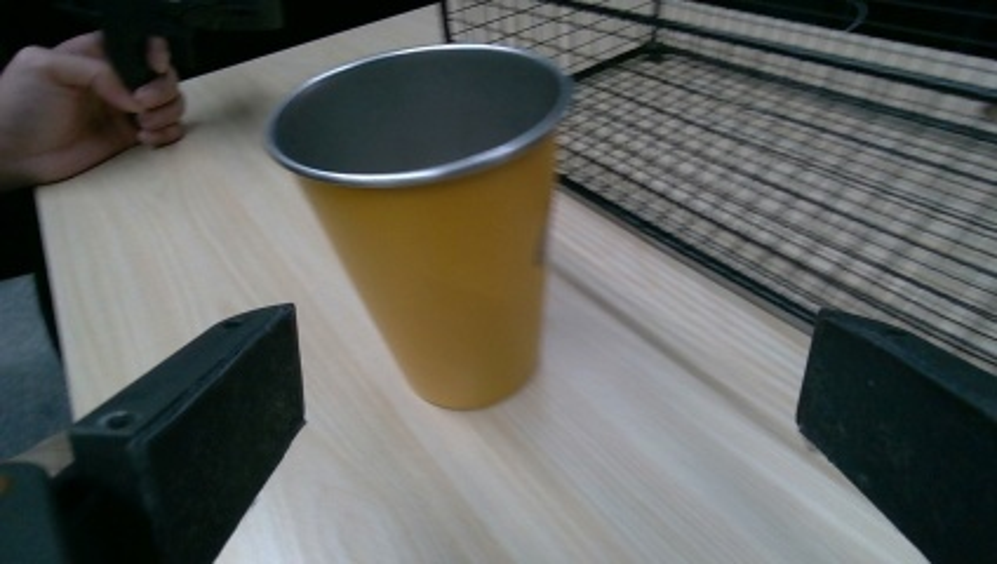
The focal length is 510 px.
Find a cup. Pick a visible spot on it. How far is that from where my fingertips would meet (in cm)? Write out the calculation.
Where the fingertips would meet: pixel (538, 311), depth ≈ 11.2 cm
Cup: pixel (436, 222), depth ≈ 12.6 cm
Forward = object depth − fingertip depth = 12.6 − 11.2 = 1.4 cm
Right of the fingertips ≈ -2.4 cm
Down from the fingertips ≈ -2.1 cm
Straight-line distance = √(forward² + right² + down²) = √(1.4² + (-2.4)² + (-2.1)²) = 3.5 cm
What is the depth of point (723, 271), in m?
0.231
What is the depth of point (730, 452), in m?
0.177
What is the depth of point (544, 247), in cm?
16.0
